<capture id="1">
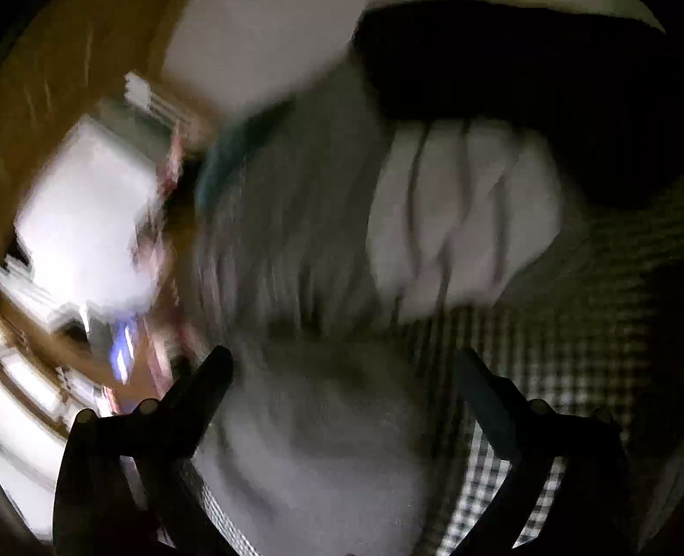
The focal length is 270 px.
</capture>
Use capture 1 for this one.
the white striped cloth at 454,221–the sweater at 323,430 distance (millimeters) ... 289
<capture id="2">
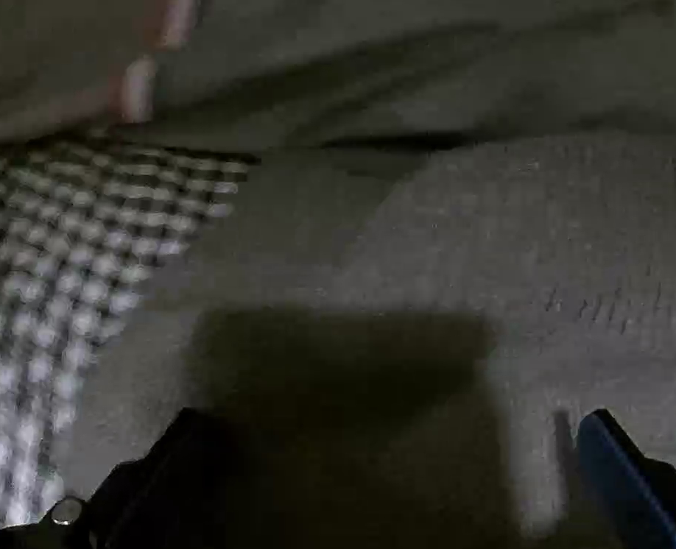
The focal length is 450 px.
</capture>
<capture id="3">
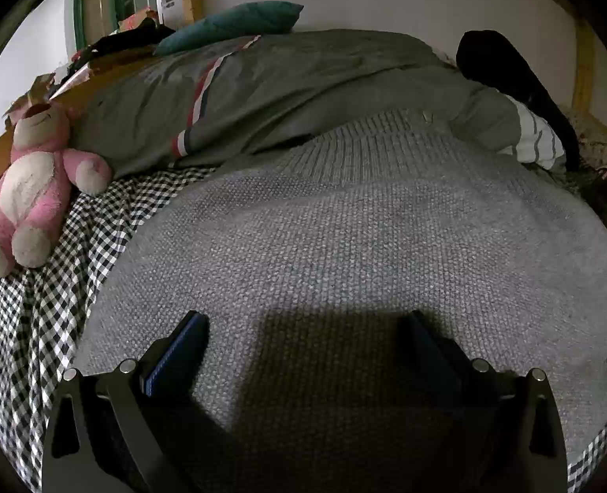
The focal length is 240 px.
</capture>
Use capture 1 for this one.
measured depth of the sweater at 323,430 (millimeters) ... 306
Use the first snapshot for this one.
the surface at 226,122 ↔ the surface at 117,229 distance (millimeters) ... 1416
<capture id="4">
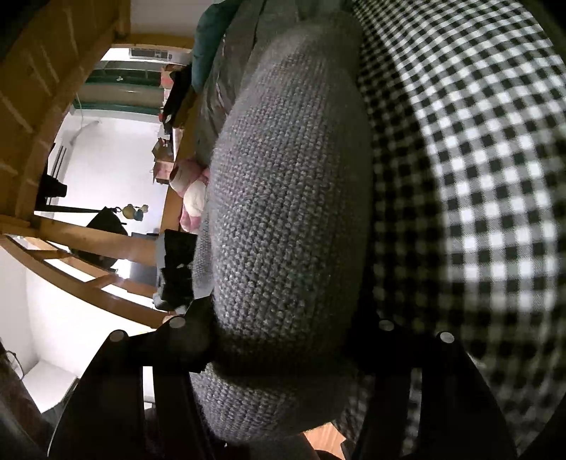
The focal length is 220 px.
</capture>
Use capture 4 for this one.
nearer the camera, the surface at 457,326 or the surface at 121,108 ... surface at 457,326
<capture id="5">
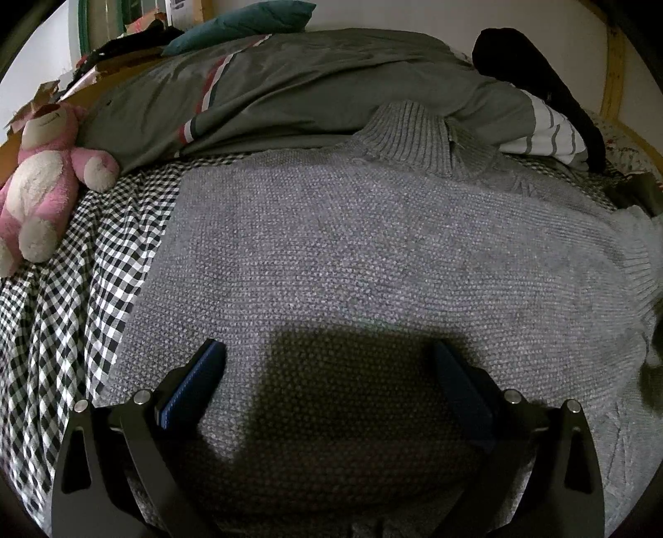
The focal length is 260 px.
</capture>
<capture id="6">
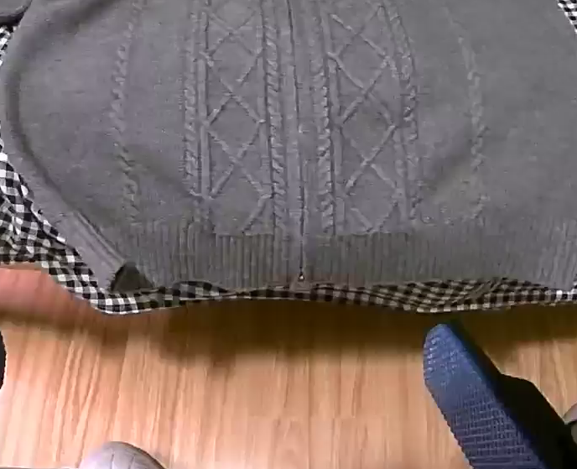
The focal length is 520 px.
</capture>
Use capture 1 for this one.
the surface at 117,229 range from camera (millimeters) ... 1542
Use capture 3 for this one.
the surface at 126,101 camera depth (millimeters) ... 277
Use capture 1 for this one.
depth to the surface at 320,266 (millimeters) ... 335
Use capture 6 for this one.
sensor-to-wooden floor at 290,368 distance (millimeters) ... 760
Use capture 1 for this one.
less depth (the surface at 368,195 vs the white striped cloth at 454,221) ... white striped cloth at 454,221
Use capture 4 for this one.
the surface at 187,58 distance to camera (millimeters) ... 899
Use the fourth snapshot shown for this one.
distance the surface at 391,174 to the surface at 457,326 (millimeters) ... 98
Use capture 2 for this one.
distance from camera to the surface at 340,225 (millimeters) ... 142
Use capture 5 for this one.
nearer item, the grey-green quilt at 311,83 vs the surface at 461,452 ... surface at 461,452
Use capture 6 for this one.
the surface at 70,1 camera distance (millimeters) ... 407
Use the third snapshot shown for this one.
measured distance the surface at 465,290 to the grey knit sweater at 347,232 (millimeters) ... 67
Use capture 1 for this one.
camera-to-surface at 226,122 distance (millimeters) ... 960
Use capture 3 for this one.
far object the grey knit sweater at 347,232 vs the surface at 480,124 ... surface at 480,124
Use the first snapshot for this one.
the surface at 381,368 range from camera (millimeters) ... 300
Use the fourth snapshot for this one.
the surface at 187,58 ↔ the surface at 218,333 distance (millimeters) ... 1430
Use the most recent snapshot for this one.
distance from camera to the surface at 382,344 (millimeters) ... 777
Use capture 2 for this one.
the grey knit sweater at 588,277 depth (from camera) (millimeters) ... 116
